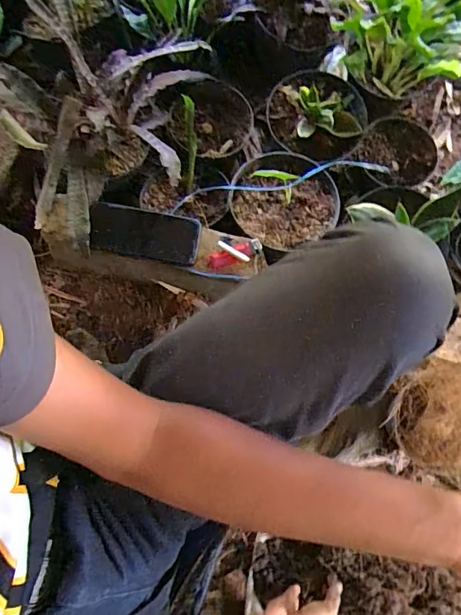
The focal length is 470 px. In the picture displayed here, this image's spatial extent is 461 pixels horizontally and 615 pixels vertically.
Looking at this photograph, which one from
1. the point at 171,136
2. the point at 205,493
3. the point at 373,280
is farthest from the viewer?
the point at 171,136

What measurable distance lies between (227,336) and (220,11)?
30.12 inches

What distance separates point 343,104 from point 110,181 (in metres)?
0.43

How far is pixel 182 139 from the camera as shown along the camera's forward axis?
2.681ft

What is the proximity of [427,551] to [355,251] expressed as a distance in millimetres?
226

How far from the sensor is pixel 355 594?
65.9 cm

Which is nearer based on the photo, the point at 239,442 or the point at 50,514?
the point at 239,442

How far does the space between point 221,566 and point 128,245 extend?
20.47 inches

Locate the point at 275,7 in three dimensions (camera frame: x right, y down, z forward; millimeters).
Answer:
(82, -552, 858)

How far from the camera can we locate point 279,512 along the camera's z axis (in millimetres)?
357

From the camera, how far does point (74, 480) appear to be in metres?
0.43

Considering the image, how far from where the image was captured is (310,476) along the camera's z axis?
14.11 inches

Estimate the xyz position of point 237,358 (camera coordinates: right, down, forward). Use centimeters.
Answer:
(0.6, 4.2, 37.9)

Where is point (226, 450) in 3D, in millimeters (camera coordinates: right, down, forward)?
(-3, 109, 357)

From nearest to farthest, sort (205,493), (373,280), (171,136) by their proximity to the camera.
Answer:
(373,280)
(205,493)
(171,136)

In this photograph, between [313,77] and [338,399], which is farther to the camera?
[313,77]

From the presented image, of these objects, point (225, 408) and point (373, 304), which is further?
point (225, 408)

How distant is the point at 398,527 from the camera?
0.35 metres

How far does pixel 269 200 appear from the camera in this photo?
801 millimetres

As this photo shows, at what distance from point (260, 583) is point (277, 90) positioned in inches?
32.16

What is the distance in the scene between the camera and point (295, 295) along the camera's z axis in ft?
1.19

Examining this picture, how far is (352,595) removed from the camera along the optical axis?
0.66 meters

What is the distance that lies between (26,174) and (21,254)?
1.903 ft
